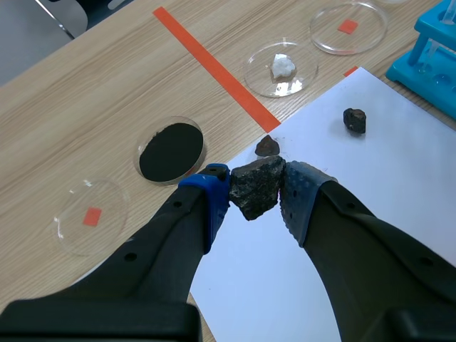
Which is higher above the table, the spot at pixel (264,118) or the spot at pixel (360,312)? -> The spot at pixel (360,312)
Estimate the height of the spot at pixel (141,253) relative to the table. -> 7.8 inches
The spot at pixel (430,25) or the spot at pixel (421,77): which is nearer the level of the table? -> The spot at pixel (421,77)
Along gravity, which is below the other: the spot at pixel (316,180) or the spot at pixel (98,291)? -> The spot at pixel (316,180)
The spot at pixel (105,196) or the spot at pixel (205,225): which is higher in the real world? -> The spot at pixel (205,225)
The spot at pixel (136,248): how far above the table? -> 7.8 inches
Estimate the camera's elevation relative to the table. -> 10.6 inches
